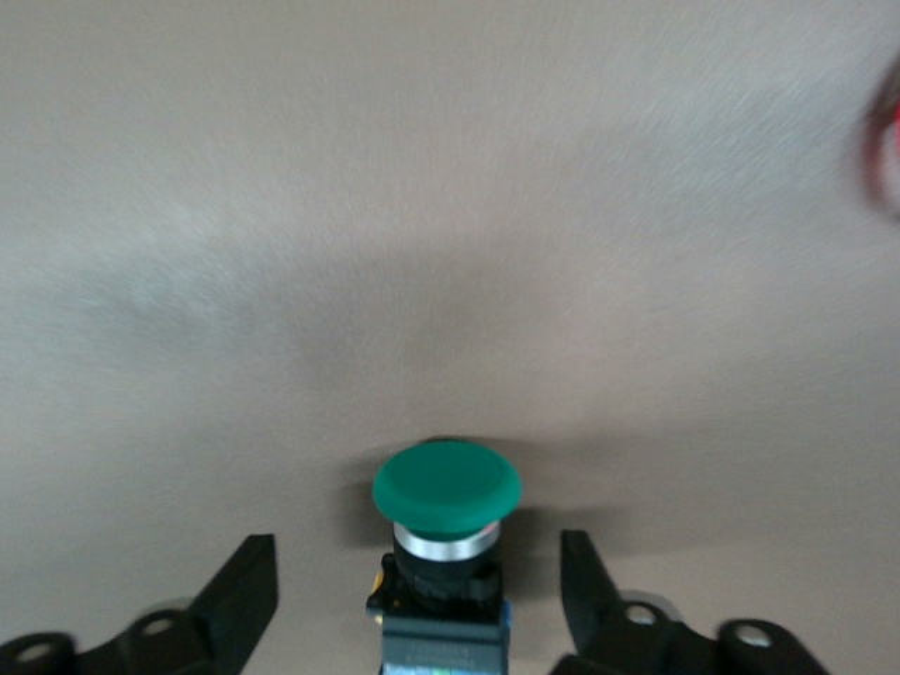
The physical width of the green button comes out to 1.5 inches.
From the viewpoint of this photo, the green button is 5.6 inches away.
